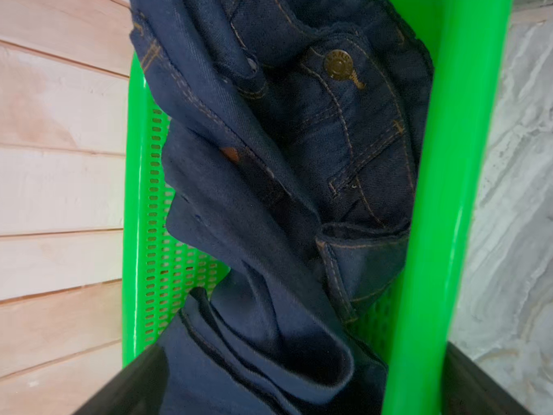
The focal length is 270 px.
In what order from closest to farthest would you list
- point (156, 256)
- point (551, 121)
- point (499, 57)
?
1. point (499, 57)
2. point (551, 121)
3. point (156, 256)

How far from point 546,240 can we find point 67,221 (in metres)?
0.34

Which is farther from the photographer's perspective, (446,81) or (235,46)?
(235,46)

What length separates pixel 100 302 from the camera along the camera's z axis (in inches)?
11.34

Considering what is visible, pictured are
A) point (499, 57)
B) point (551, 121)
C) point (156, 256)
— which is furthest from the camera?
point (156, 256)

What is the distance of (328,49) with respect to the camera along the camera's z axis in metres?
0.16

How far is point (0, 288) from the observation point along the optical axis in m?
0.24

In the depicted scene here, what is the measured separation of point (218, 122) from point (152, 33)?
47 mm

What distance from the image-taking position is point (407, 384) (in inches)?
3.32

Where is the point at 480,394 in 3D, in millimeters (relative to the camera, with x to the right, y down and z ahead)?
(53, 45, 67)

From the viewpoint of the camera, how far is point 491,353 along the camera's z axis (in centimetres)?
14.7

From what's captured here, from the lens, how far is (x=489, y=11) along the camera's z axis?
0.07 m

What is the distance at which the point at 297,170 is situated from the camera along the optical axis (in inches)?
7.48

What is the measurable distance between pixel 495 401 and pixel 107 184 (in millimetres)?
301

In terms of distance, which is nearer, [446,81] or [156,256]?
[446,81]

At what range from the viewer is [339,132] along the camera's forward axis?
17.9 centimetres

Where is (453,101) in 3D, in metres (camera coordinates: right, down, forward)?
(0.049, -0.028, 0.072)

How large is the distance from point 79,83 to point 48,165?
6.8cm

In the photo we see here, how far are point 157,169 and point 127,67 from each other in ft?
0.30

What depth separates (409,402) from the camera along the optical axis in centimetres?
8.4

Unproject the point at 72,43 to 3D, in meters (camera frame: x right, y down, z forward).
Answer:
(-0.161, -0.123, 0.229)

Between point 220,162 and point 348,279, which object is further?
point 220,162

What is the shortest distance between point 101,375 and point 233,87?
32.2 cm
